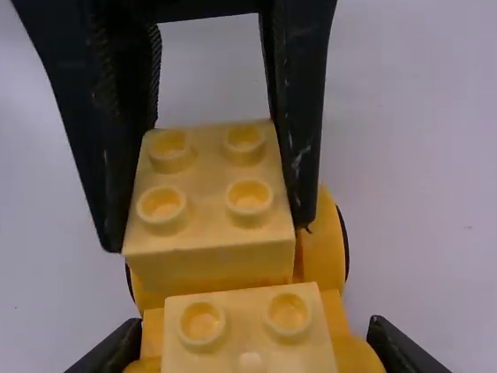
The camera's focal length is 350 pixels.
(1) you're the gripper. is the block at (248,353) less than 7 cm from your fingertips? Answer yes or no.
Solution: yes
